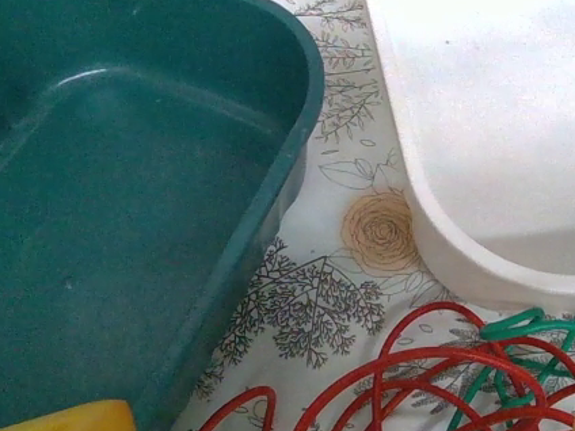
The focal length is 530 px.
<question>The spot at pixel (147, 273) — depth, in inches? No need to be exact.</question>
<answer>9 inches</answer>
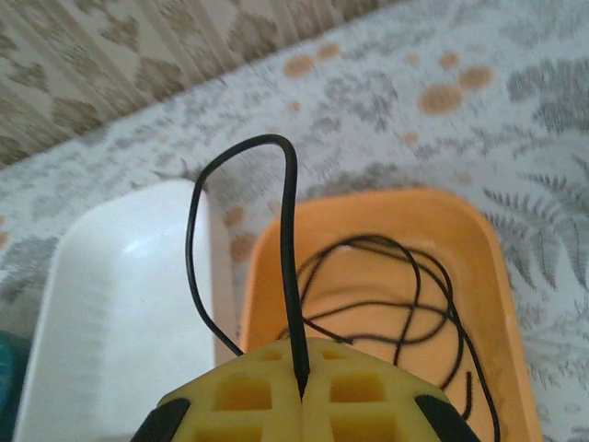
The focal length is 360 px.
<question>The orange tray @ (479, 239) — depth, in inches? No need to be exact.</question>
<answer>9 inches</answer>
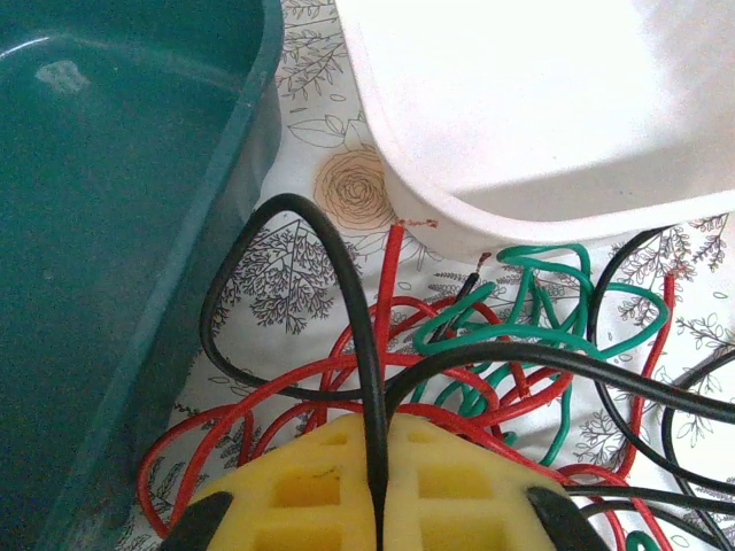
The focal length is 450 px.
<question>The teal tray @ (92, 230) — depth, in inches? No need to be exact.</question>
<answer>7 inches</answer>
